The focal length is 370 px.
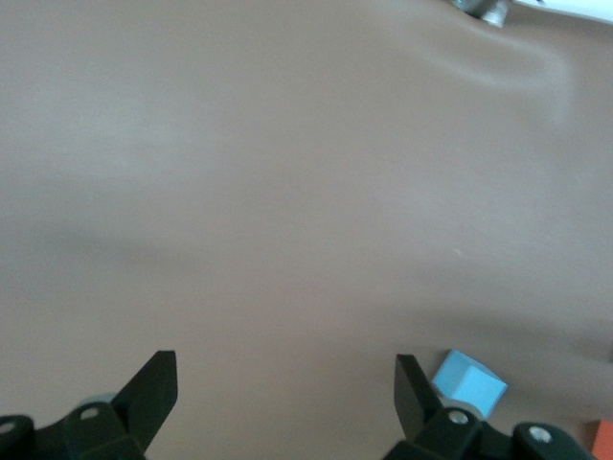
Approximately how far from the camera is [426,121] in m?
0.52

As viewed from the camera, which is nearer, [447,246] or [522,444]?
[522,444]

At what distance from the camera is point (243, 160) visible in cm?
52.2

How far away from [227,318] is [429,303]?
29.8 cm

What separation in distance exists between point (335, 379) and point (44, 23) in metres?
0.64

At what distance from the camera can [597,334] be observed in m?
0.56

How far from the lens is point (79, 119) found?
0.51 meters

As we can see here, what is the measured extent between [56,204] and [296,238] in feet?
1.12

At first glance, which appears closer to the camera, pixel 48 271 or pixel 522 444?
pixel 522 444

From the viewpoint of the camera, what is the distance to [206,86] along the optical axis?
20.11 inches

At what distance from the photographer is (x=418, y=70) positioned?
517 millimetres

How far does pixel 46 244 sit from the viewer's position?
1.712 feet

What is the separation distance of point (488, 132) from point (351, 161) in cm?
20.0

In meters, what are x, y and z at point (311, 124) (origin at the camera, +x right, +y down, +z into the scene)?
(0.003, -0.154, 0.520)

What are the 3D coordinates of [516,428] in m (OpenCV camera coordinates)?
(0.058, 0.054, 0.102)

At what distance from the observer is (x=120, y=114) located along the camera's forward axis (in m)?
0.51

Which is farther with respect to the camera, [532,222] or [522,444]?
[532,222]

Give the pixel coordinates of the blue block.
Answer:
(470, 384)
